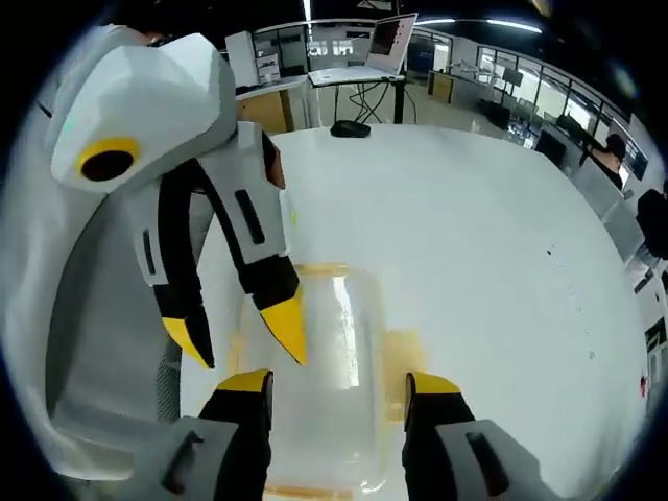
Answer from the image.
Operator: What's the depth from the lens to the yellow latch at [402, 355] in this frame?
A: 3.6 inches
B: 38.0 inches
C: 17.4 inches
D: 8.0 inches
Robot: D
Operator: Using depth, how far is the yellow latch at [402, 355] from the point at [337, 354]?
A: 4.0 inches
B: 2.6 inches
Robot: B
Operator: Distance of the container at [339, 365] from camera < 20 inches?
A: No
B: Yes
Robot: B
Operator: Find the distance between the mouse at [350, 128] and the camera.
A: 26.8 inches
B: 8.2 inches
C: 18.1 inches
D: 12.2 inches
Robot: C
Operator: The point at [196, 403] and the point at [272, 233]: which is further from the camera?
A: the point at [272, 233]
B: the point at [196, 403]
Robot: B
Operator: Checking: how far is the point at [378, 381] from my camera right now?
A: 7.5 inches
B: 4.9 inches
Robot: A
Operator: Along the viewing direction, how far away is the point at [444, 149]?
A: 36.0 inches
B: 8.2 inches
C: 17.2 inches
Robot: C
